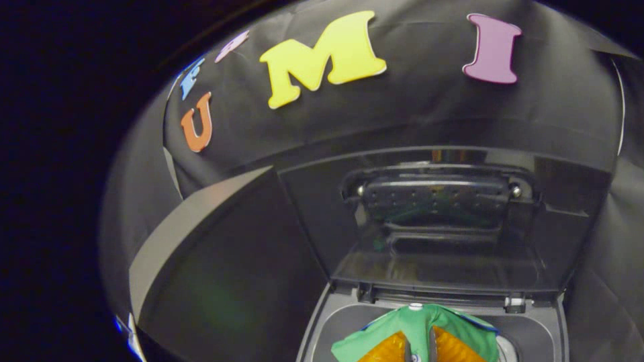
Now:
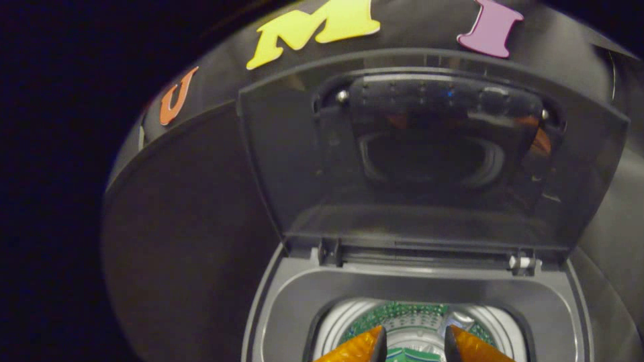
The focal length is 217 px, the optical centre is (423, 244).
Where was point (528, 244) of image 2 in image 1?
[520, 288]
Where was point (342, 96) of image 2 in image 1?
[361, 191]
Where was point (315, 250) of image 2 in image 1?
[354, 289]
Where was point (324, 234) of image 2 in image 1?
[360, 279]
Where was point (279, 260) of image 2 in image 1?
[327, 295]
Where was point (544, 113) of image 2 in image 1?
[523, 186]
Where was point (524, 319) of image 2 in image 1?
[518, 345]
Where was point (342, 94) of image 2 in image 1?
[360, 189]
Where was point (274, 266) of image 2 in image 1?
[324, 300]
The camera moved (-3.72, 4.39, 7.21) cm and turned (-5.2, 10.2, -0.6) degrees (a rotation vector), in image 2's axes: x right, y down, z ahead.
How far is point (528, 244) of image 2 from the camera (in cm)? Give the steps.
In image 1: (520, 288)
Lens distortion: too large to triangulate
Depth ≈ 22.6 cm
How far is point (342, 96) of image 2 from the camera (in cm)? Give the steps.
In image 1: (361, 191)
Lens distortion: too large to triangulate
Depth ≈ 11.8 cm
